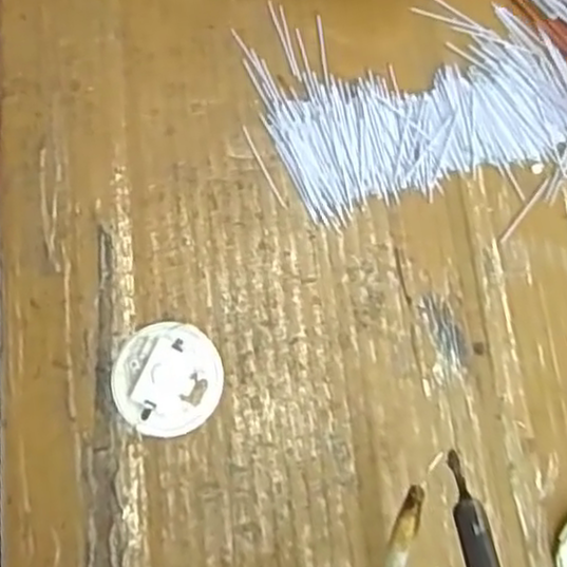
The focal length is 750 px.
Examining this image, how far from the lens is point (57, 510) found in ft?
0.890

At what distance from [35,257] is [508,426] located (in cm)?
18.9

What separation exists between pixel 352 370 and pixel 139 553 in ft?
0.319

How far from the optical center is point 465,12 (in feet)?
1.049

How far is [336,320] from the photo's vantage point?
29.3 cm

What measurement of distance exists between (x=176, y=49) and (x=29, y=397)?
5.72 inches

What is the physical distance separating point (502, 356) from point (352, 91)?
4.74 inches

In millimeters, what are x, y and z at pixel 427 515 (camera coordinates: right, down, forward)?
(52, 82, 289)

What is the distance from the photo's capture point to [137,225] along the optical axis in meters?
0.289

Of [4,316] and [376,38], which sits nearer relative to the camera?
[4,316]

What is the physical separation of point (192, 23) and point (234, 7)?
0.019 meters

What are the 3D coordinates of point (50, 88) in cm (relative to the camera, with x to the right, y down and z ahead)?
(-9.3, -7.7, 28.9)

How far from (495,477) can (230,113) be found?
17.1 centimetres

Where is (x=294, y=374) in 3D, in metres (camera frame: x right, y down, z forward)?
(0.004, 0.032, 0.288)

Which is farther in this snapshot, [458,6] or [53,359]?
[458,6]

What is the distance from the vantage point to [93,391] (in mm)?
277

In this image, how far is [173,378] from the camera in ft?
0.881

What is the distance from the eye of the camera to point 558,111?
314 mm

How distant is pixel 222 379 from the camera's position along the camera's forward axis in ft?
0.919

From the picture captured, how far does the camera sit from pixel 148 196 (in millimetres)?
290
